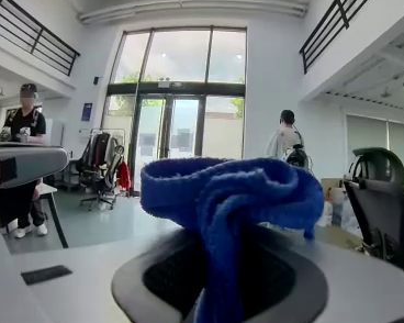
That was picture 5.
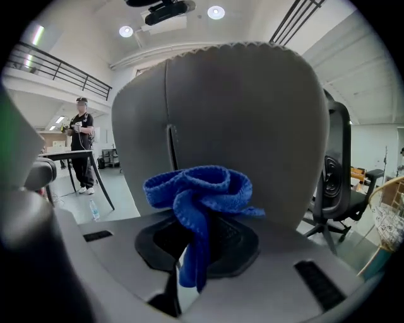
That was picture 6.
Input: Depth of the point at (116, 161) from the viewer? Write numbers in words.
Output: Three hundred sixteen centimetres.
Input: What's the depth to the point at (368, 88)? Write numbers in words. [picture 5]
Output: Two hundred fourteen centimetres.
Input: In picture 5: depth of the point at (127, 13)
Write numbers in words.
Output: Three hundred thirty-three centimetres.
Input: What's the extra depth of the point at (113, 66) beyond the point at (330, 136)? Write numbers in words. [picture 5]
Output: Ninety-seven centimetres.
